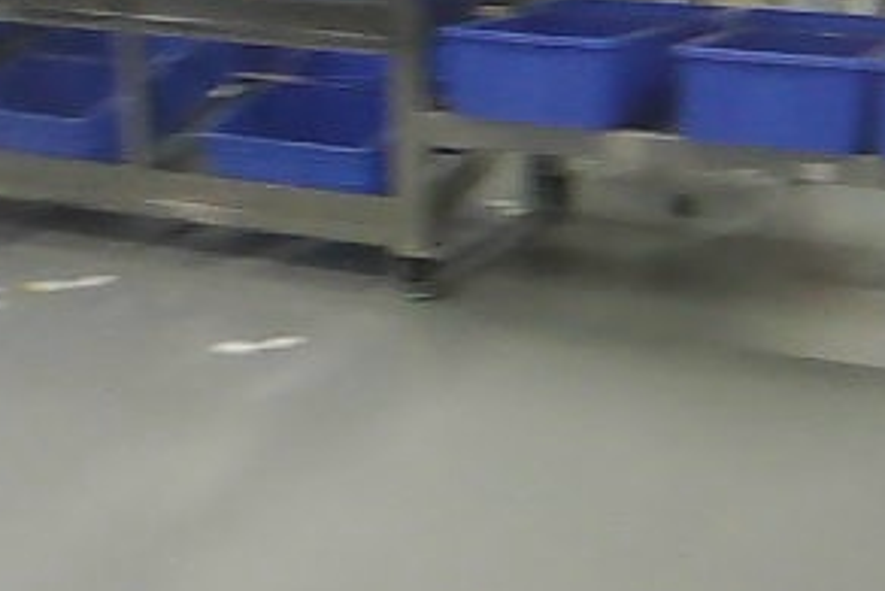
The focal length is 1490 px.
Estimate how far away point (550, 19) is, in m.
3.088
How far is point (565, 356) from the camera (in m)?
2.704
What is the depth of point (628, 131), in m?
2.783
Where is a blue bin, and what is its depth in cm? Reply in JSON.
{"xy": [783, 80], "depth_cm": 259.8}
